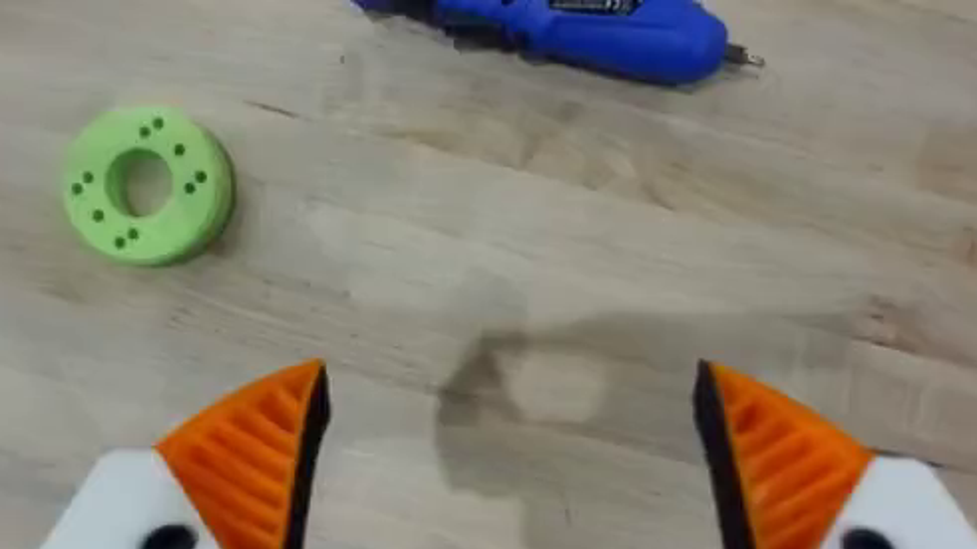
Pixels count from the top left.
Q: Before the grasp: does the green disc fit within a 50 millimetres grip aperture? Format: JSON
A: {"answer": false}
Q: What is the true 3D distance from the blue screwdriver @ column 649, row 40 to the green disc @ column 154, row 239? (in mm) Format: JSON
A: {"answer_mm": 288}
